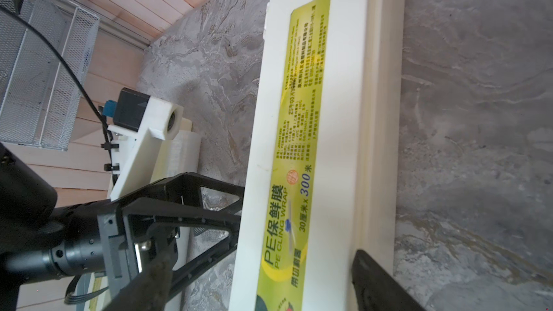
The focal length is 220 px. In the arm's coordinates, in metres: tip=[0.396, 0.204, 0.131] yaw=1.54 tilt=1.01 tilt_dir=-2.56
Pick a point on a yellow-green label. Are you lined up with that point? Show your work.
Yellow-green label: at (287, 220)
Spot straight below the gripper: (298, 256)
Error right in the image ≈ -0.007 m
Error up in the image ≈ 0.017 m
Image right, in the arm's axes = (cos(yaw), sin(yaw)) = (cos(1.54), sin(1.54)) = (0.031, 1.000)
Image up, in the arm's axes = (-sin(yaw), cos(yaw)) = (-1.000, 0.031)
Move = error right · image right + error up · image up = -0.007 · (0.031, 1.000) + 0.017 · (-1.000, 0.031) = (-0.017, -0.006) m
New position = tip + move = (0.396, 0.204) + (-0.017, -0.006) = (0.379, 0.198) m
Distance to move = √((-0.017)² + (-0.006)²) = 0.018 m
Lined up (within 0.02 m)? 0.018 < 0.02, so yes
